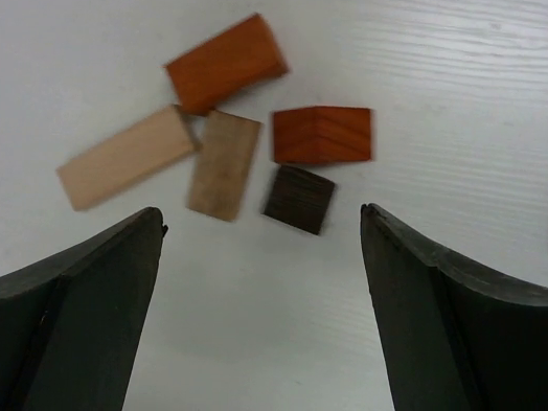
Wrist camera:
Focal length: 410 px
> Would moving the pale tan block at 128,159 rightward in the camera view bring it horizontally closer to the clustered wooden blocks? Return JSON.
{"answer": "yes"}
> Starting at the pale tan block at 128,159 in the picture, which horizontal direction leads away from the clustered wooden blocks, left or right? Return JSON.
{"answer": "left"}
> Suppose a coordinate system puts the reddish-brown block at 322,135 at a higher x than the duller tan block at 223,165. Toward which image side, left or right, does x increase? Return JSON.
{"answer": "right"}
